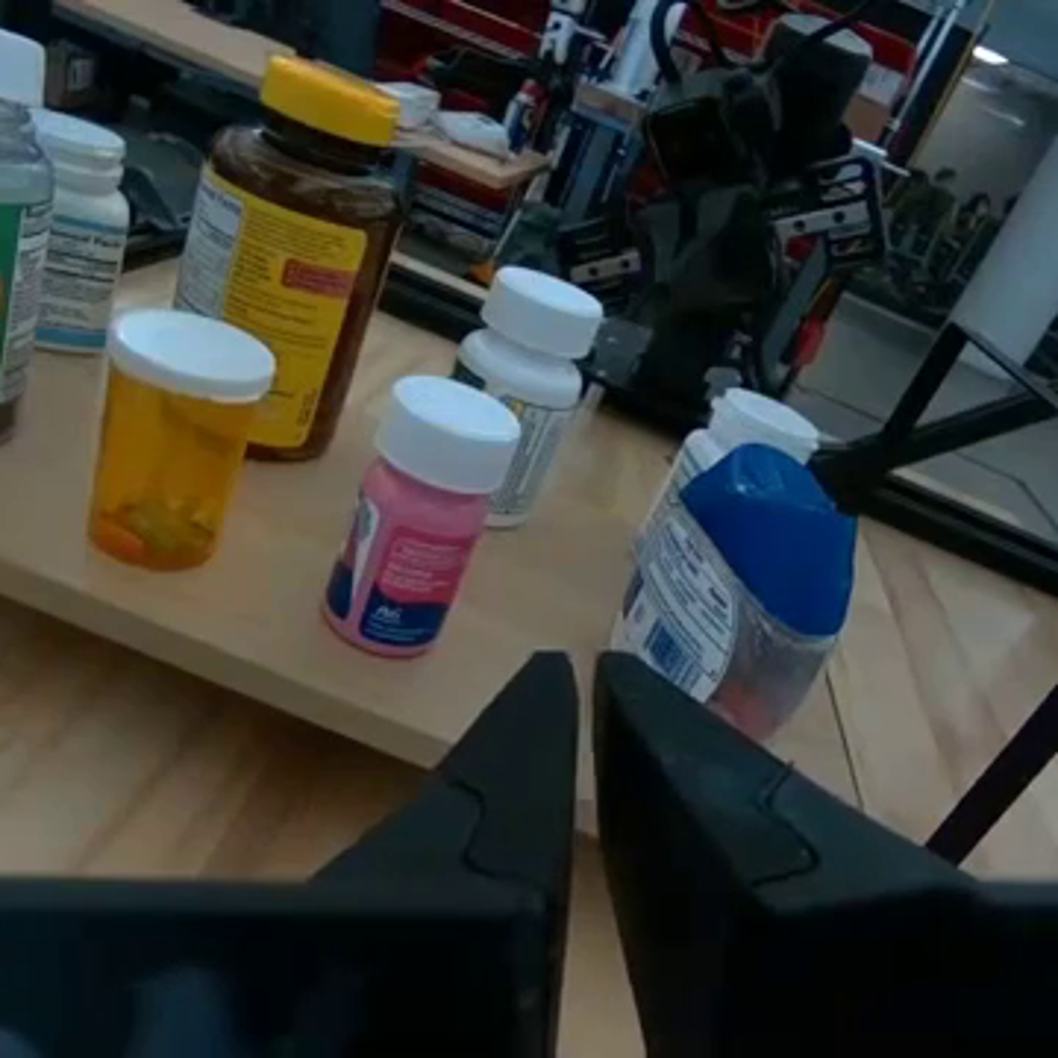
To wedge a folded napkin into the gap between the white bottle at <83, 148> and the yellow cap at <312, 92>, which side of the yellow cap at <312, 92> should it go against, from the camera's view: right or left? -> Left.
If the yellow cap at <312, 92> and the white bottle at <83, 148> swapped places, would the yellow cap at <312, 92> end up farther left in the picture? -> Yes.
